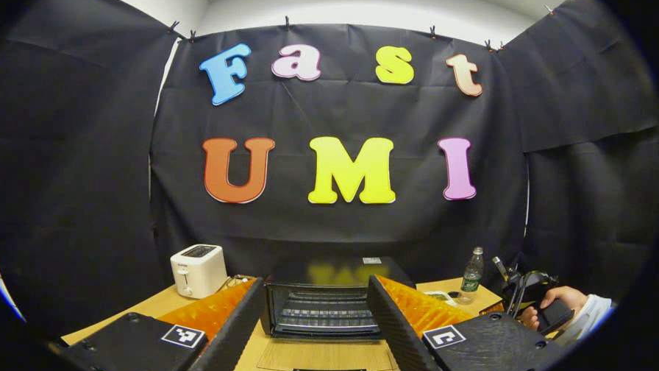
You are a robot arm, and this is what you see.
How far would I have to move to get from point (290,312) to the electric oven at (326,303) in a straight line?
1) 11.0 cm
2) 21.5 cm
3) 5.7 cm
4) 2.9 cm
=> 1
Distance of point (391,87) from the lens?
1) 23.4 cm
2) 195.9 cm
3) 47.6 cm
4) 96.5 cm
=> 4
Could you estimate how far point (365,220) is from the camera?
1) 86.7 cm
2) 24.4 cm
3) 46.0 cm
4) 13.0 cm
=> 1
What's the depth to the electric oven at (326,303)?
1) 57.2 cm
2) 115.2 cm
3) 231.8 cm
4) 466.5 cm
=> 1
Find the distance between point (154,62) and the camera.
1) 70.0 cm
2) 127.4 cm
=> 1
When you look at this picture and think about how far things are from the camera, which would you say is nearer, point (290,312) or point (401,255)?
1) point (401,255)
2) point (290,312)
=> 2
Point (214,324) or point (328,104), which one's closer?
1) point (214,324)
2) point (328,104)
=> 1
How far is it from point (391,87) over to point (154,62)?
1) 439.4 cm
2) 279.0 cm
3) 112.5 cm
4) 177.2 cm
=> 3
